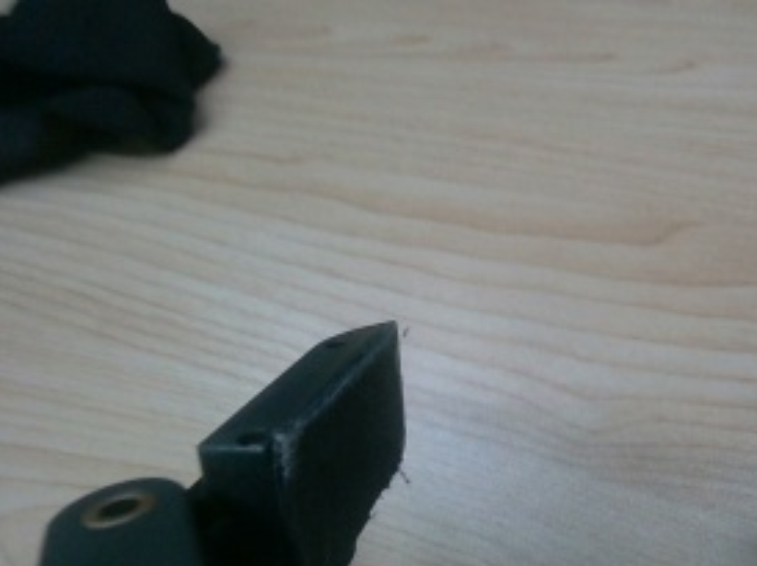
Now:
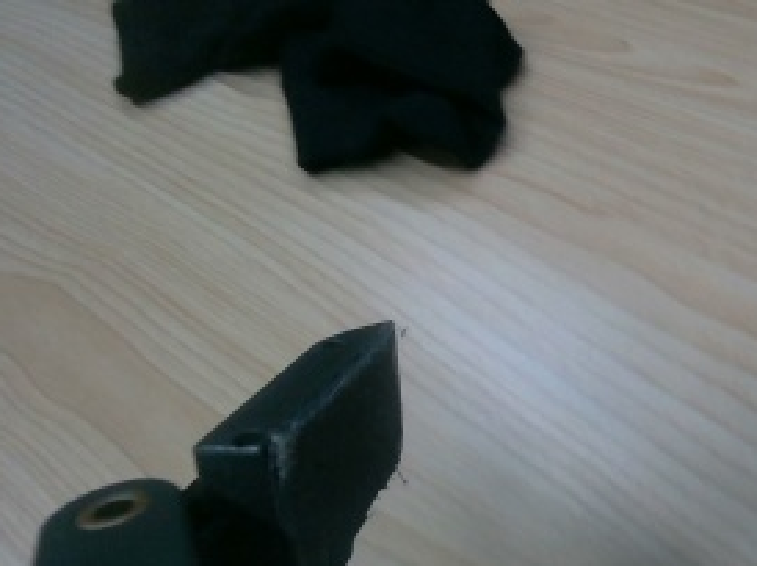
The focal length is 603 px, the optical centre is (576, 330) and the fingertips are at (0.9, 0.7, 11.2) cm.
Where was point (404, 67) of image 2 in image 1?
[70, 67]
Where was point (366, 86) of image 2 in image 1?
[38, 96]
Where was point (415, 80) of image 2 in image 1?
[85, 77]
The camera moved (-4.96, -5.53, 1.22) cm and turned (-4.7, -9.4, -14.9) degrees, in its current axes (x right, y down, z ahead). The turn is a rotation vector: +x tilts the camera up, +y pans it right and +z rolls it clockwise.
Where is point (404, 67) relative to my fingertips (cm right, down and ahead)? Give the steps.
Same point in image 1: (70, 67)
Lens distortion: small
Corrected for the turn = (70, 67) rotated by (4.7, 9.4, 14.9) degrees = (282, -66)
Shift in y = -66 - 67 = -133 px
Pixels from centre = -66 - 330 = -396 px
Depth = (focal length * move down - pixels from centre * move ahead) / shift = (603 * (-5.53) - (-396) * 1.22) / (-133) = (-3334.59 - (-483.12)) / (-133) = -2851.47 / (-133) = 21.4 cm
Right of the camera = (x - centre x) * depth / focal length = (404 - 576) * 21.4 / 603 = -6.1 cm
Down from the camera = (y - centre y) * depth / focal length = (67 - 330) * 21.4 / 603 = -9.3 cm
From the fingertips = (right, down, depth) - fingertips = (-6.1, -9.3, 21.4) - (0.9, 0.7, 11.2) = (-7.0, -10.0, 10.2) cm
Between the fingers? no
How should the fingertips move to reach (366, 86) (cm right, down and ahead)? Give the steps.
Same point in image 1: (38, 96)
Lens distortion: small
Corrected for the turn = (38, 96) rotated by (4.7, 9.4, 14.9) degrees = (251, -43)
Shift in y = -43 - 86 = -129 px
Pixels from centre = -43 - 330 = -373 px
Depth = (focal length * move down - pixels from centre * move ahead) / shift = (603 * (-5.53) - (-373) * 1.22) / (-129) = (-3334.59 - (-455.06)) / (-129) = -2879.53 / (-129) = 22.3 cm
Right of the camera = (x - centre x) * depth / focal length = (366 - 576) * 22.3 / 603 = -7.8 cm
Down from the camera = (y - centre y) * depth / focal length = (86 - 330) * 22.3 / 603 = -9.0 cm
From the fingertips = (right, down, depth) - fingertips = (-7.8, -9.0, 22.3) - (0.9, 0.7, 11.2) = (-8.7, -9.7, 11.1) cm
Between the fingers? no
